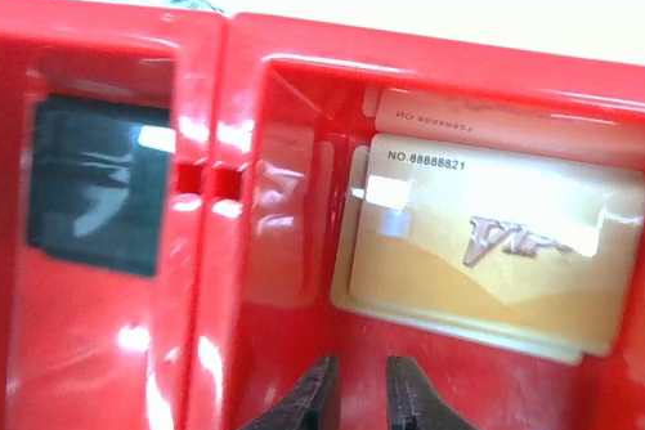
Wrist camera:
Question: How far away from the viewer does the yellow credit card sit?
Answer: approximately 7.0 inches

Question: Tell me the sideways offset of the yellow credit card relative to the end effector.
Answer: right by 1.5 inches

